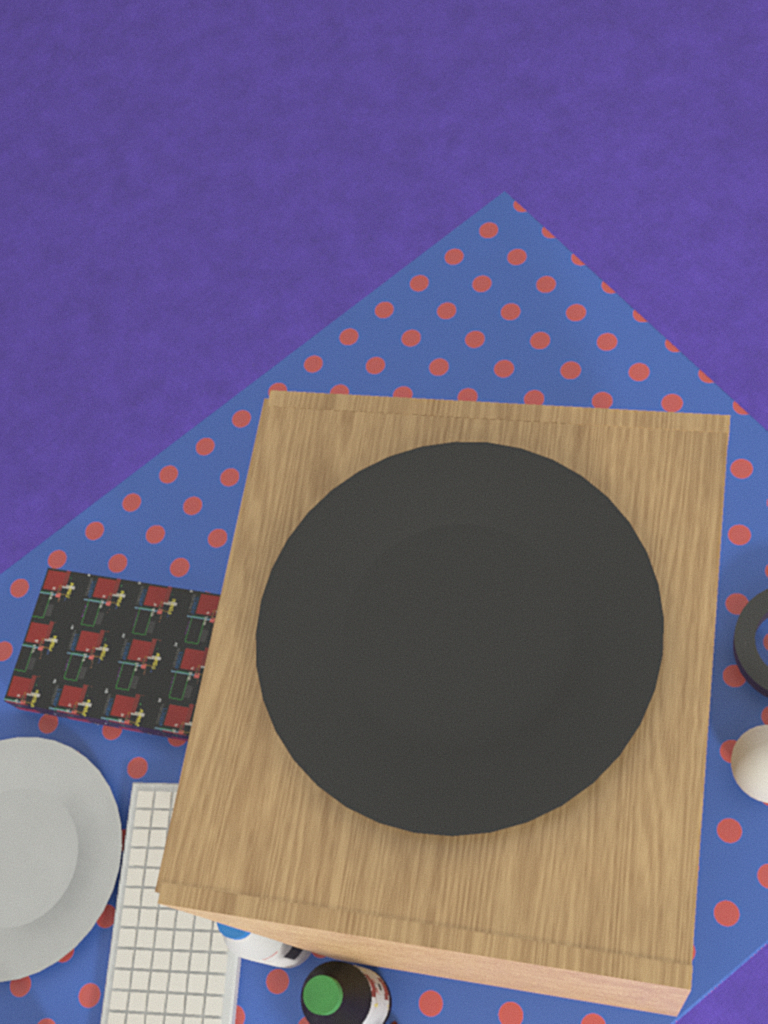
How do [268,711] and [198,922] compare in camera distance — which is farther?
[198,922]

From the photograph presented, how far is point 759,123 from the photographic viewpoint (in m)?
2.514

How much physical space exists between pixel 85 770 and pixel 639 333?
2.483 ft

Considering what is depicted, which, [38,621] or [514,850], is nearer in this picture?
[514,850]

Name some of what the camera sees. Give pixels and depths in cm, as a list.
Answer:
- plate (459,638): 78.5 cm

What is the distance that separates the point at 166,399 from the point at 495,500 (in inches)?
71.10

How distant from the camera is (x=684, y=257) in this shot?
2426 mm

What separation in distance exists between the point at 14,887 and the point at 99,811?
0.374 feet

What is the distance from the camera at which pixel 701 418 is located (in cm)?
81.6

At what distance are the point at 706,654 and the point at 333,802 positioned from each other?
0.243 m

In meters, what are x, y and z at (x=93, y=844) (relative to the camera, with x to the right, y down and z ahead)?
(-0.293, 0.336, 1.267)

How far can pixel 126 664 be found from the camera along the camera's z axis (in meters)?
1.311

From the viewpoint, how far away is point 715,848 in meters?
1.160

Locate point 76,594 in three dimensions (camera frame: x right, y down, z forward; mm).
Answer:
(-332, 89, 1355)

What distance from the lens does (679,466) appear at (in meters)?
0.806

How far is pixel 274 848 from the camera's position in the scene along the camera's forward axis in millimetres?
760

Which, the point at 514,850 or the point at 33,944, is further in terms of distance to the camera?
the point at 33,944

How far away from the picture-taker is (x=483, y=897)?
72.5 cm
